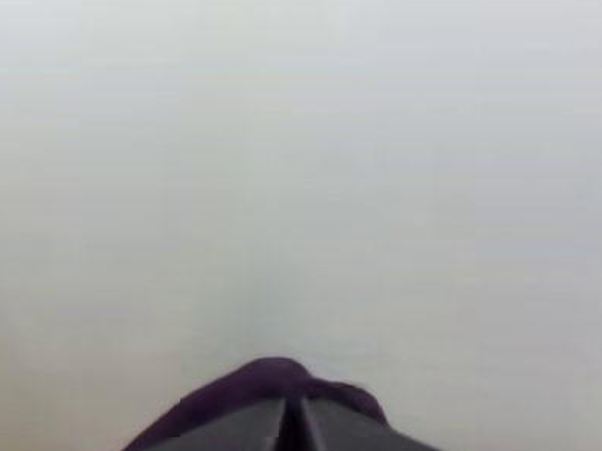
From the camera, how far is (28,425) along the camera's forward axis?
0.657 m

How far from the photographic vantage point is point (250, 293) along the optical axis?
21.38 inches

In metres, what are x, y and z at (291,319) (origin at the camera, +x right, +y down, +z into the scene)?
(-0.010, 0.098, 0.547)

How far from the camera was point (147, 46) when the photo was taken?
0.482m

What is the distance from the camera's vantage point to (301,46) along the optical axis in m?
0.466

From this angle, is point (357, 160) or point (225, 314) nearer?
point (357, 160)

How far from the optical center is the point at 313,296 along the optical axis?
536 mm

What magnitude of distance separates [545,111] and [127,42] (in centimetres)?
40.5

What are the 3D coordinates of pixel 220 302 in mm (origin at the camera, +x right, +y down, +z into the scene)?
(-84, 80, 550)

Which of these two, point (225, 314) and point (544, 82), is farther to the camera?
point (225, 314)

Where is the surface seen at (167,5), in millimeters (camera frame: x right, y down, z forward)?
(-126, -213, 467)

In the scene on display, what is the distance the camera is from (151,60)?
1.590 feet

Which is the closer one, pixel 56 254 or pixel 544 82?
pixel 544 82

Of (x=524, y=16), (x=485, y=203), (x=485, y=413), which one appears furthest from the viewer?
(x=485, y=413)

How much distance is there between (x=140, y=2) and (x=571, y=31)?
408mm

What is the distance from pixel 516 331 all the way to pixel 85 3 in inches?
21.94

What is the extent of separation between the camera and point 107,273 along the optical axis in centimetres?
55.8

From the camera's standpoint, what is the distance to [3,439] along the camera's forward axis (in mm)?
681

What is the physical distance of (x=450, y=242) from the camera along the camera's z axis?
19.74 inches

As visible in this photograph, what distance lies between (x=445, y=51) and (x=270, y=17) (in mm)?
161

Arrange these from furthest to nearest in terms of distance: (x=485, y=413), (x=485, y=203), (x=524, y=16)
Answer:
(x=485, y=413), (x=485, y=203), (x=524, y=16)

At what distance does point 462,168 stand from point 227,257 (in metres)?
0.248

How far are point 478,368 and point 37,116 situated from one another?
1.799 feet
